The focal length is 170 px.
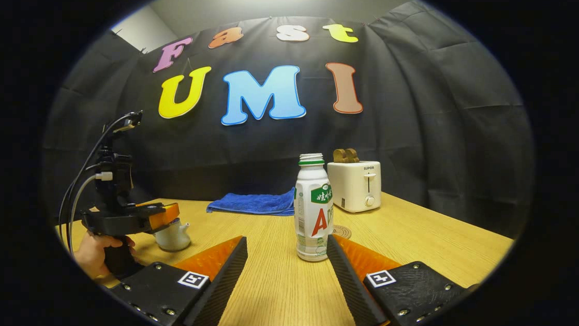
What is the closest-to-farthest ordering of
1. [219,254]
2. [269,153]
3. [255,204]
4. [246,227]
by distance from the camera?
[219,254] → [246,227] → [255,204] → [269,153]

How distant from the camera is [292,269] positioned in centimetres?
21.7

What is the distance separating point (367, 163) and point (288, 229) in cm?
30.3

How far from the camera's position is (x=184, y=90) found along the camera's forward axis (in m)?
0.63

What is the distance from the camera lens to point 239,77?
64.1cm

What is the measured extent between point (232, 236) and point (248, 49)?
93.8 centimetres

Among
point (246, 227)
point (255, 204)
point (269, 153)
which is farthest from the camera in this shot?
point (269, 153)

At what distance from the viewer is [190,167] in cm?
65.5

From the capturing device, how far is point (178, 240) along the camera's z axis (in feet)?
0.78

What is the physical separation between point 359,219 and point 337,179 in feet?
0.56

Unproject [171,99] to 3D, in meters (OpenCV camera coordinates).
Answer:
(-0.600, -0.375, 0.626)

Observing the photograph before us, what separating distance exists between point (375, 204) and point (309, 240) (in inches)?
12.08

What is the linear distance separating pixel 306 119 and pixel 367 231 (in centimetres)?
51.8

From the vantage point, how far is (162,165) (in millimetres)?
650

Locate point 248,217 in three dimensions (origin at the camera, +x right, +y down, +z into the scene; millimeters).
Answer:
(-129, 193, 478)

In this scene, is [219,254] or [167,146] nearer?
[219,254]

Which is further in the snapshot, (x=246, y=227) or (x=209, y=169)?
(x=209, y=169)

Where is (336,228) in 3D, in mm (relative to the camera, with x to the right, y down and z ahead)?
(117, 182, 367)

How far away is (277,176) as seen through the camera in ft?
2.20

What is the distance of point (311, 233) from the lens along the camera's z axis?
0.24 metres

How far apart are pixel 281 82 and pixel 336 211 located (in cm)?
62.7

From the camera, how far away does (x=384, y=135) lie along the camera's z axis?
2.197 ft
